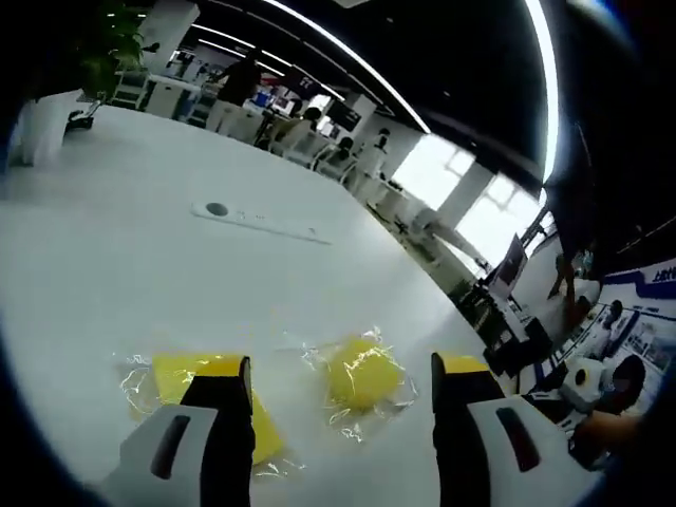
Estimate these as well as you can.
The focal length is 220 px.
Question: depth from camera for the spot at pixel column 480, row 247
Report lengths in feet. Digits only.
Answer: 13.4

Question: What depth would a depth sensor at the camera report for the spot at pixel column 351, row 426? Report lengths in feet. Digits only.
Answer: 0.6

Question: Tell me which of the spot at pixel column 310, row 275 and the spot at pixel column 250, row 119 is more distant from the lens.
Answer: spot at pixel column 250, row 119

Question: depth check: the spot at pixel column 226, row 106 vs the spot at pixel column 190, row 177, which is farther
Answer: spot at pixel column 226, row 106

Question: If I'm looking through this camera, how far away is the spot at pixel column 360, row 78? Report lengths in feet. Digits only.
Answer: 14.3

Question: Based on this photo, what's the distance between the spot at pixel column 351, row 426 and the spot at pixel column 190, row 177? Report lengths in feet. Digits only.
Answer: 1.6

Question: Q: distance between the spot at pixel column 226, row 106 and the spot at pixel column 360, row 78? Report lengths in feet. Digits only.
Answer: 13.6

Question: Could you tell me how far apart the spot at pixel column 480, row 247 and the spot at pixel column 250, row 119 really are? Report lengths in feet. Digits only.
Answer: 15.5

